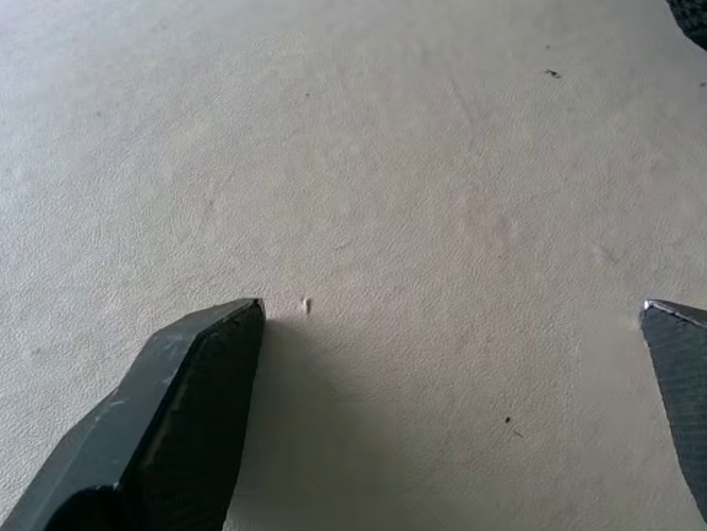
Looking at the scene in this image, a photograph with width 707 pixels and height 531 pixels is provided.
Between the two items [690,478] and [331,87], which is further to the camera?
[331,87]

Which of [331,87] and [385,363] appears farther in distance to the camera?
[331,87]

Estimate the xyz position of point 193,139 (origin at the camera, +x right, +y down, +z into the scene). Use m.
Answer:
(-0.036, -0.028, 0.132)

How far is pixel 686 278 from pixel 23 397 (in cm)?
12.4

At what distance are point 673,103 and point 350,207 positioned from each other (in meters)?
0.085

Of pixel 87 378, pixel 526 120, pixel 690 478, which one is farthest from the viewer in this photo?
pixel 526 120

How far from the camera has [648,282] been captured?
0.108 m

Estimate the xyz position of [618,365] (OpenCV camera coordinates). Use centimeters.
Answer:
(4.8, 1.8, 9.9)

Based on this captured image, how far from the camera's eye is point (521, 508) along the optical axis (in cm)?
8.6

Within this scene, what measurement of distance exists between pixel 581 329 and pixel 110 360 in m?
0.085

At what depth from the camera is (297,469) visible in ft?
0.298

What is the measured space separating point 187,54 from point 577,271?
10.7cm

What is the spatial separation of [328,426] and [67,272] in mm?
60

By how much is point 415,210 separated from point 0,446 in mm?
85

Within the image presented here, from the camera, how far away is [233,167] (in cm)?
12.7

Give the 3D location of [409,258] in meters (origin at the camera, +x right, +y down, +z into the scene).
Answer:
(0.011, -0.001, 0.113)

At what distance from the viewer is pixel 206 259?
115 mm

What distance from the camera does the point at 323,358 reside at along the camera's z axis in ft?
0.337

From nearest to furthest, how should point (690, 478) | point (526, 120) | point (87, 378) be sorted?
point (690, 478)
point (87, 378)
point (526, 120)

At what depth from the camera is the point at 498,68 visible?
0.142 m

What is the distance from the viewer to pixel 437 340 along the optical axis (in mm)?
103

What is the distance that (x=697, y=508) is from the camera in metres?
0.084
